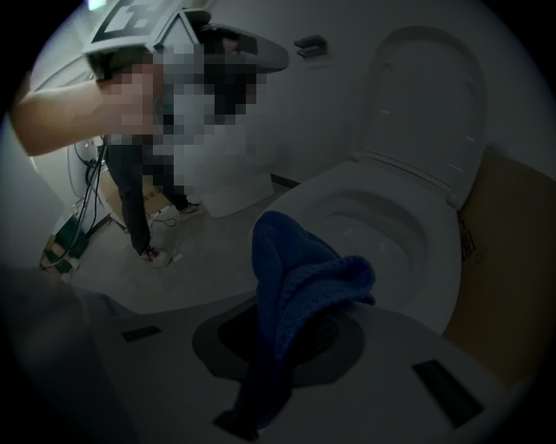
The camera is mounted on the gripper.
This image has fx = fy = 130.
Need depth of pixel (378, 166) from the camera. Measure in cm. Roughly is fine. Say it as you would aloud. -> thirty-four centimetres
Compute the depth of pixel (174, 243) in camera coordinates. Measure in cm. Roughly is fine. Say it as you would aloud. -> eighty centimetres
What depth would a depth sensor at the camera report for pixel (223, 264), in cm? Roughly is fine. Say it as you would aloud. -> sixty-seven centimetres
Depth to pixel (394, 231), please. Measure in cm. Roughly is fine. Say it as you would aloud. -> thirty-one centimetres
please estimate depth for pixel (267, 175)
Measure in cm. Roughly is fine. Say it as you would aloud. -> one hundred nine centimetres
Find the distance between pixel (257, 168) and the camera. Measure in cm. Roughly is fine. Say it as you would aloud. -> ninety-six centimetres
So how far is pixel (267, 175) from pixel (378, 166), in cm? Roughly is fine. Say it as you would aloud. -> eighty-nine centimetres
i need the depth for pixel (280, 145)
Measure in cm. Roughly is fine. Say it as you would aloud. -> one hundred seven centimetres
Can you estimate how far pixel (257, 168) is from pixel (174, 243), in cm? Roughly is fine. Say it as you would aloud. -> eighty-four centimetres
